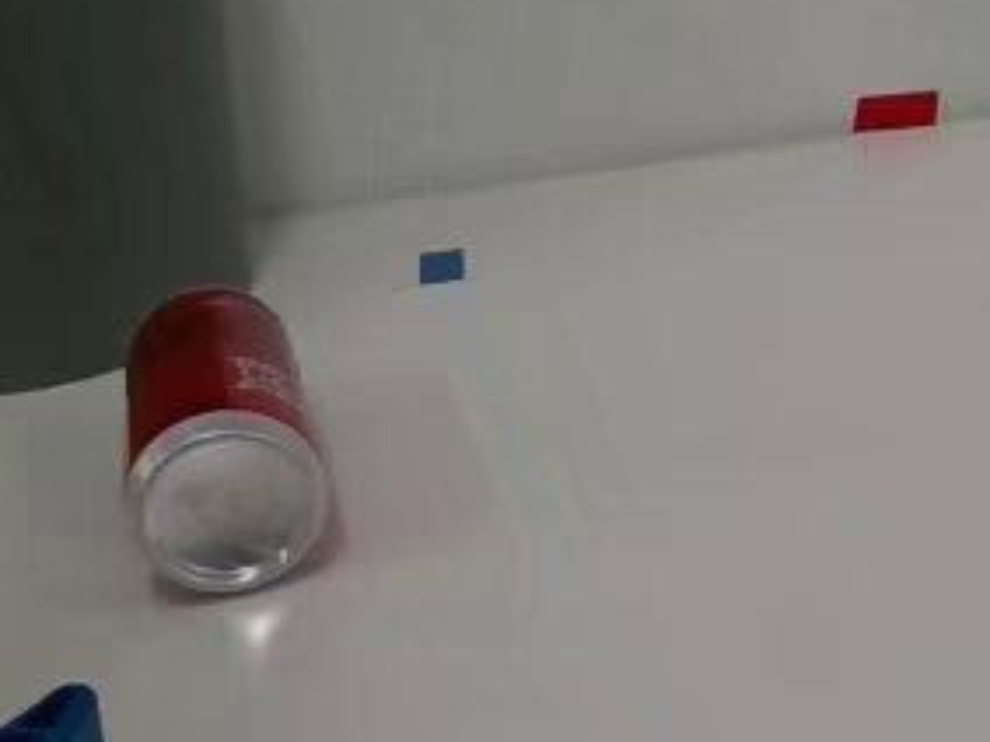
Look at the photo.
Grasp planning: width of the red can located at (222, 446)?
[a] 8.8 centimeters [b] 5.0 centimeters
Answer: [b]
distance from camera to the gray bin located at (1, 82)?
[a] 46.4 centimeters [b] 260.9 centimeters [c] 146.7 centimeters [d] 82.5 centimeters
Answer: [a]
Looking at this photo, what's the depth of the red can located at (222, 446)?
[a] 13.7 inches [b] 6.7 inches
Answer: [a]
